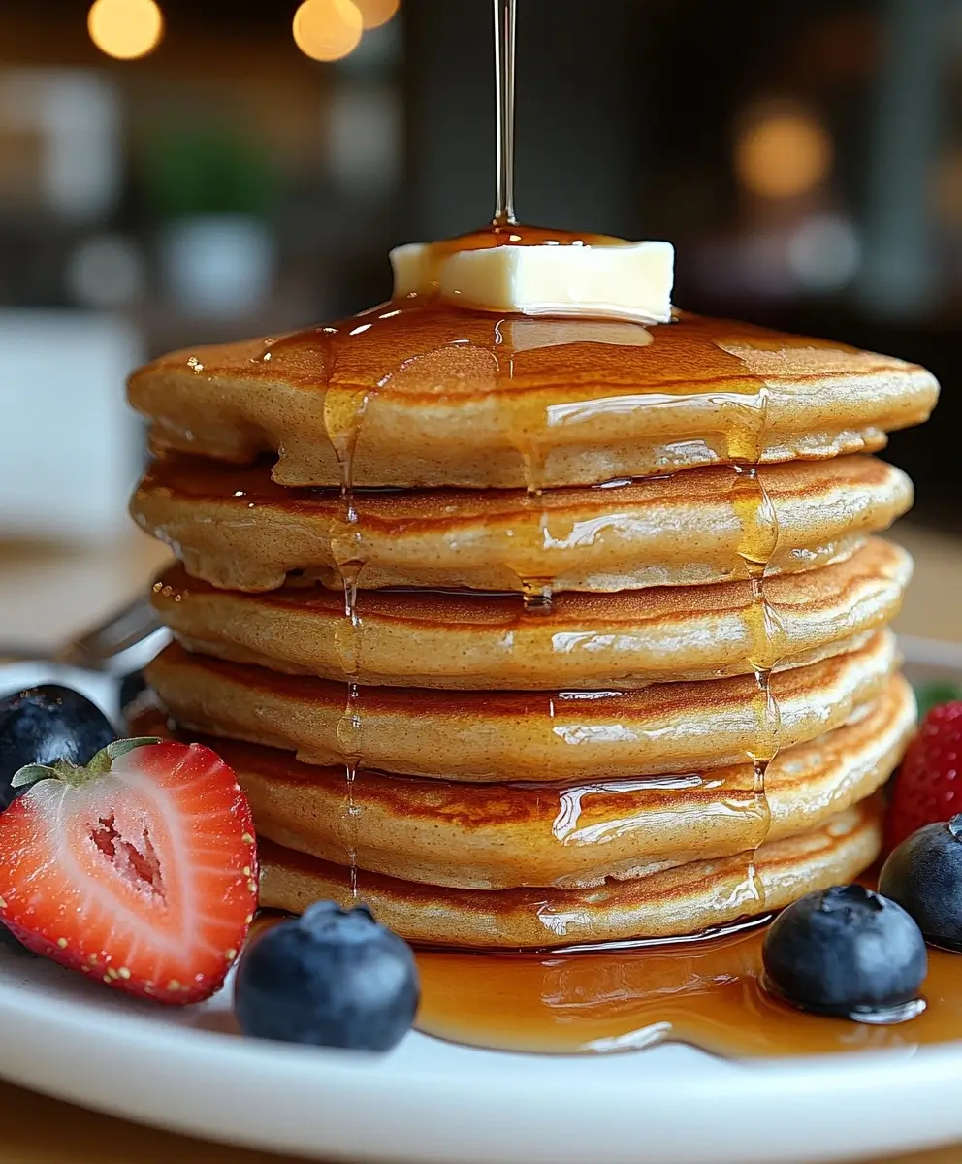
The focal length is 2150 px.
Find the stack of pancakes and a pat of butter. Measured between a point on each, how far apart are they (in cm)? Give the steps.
Stack of pancakes: pixel (537, 615), depth ≈ 26.4 cm
Pat of butter: pixel (544, 279), depth ≈ 28.8 cm
Gap in the image plane ≈ 4.4 cm
Depth gap = 28.8 - 26.4 = 2.4 cm
Distance = √(gap in the image plane² + depth gap²) = √(4.4² + 2.4²) = 5.0 cm
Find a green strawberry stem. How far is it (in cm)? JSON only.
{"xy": [80, 770], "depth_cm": 25.6}
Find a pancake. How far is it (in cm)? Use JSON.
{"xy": [525, 400], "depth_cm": 25.7}
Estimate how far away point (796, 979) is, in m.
0.244
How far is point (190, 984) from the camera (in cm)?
23.8
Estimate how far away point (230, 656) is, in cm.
28.8
